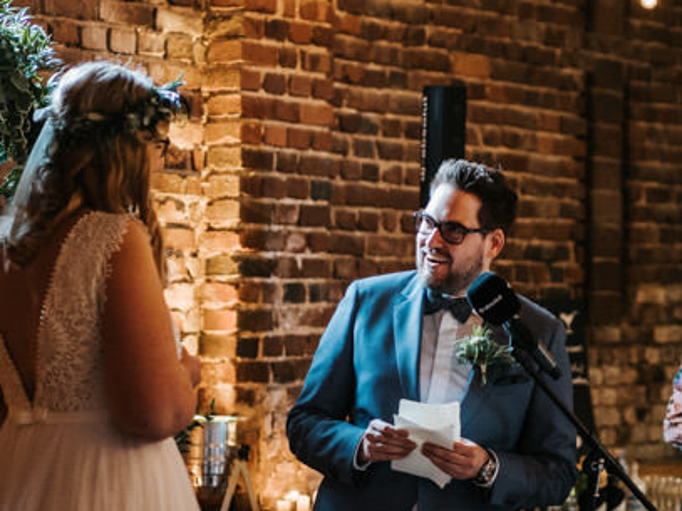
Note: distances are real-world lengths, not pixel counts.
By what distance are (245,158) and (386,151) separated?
2.52 feet

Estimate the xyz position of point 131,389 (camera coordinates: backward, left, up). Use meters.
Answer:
(-2.96, 0.36, -0.23)

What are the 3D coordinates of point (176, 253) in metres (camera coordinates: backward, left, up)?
(-5.20, 0.50, 0.00)

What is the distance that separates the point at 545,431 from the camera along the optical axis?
3.82m

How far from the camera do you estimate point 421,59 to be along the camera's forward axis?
608cm

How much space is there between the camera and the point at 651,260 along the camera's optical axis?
23.5 feet

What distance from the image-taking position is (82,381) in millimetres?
3002

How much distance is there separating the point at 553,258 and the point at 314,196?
5.02 ft

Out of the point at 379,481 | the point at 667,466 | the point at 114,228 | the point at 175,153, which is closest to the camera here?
the point at 114,228

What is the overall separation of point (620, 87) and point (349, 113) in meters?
1.67

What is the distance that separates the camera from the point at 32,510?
2991 millimetres

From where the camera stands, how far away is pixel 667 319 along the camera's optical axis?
7.24 metres

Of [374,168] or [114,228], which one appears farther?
[374,168]

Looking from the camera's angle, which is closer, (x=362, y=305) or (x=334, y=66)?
(x=362, y=305)

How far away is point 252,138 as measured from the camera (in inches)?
207

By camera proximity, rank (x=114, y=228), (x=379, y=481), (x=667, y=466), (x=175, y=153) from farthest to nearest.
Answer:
1. (x=667, y=466)
2. (x=175, y=153)
3. (x=379, y=481)
4. (x=114, y=228)

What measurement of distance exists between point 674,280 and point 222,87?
9.02 ft

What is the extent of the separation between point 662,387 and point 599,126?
1170 millimetres

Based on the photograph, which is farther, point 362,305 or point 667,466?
point 667,466

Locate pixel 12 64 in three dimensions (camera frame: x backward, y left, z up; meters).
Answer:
(-3.84, 0.73, 0.42)

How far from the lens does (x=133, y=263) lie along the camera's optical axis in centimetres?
298

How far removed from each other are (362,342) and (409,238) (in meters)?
2.08

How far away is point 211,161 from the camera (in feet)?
17.4
